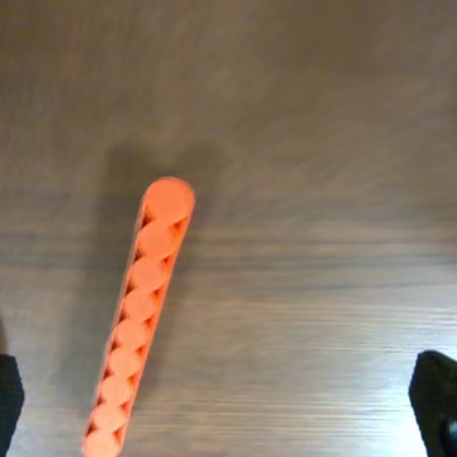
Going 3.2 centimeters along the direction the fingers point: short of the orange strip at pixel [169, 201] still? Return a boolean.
true
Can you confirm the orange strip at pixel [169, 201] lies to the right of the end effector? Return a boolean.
false
